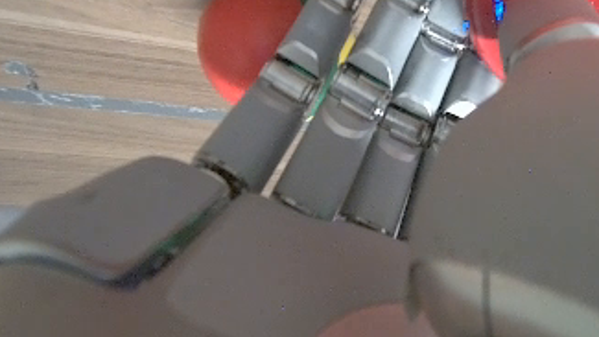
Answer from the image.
What's the distance to point (x=72, y=162) from the camera position? Report lengths in centimeters. Answer: around 38.9 cm
How far is point (x=129, y=118) from where the picture was taken? Report lengths in centimeters. Answer: around 31.0 cm
At what distance from the camera does point (x=111, y=150) appear? Report lengths in centimeters. Answer: around 36.2 cm
Give the depth of point (x=63, y=174) relative to the camera. Report lengths in centimeters. Answer: around 41.0 cm
By how much does the camera's distance to point (x=32, y=197) exceed its distance to point (x=198, y=15)? Report lengths in centimeters. Answer: around 26.8 cm
